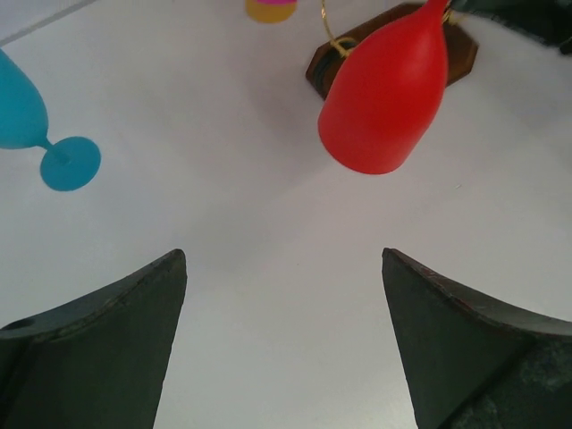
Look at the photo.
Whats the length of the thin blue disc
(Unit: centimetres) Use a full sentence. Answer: The estimated length of the thin blue disc is 7.4 centimetres.
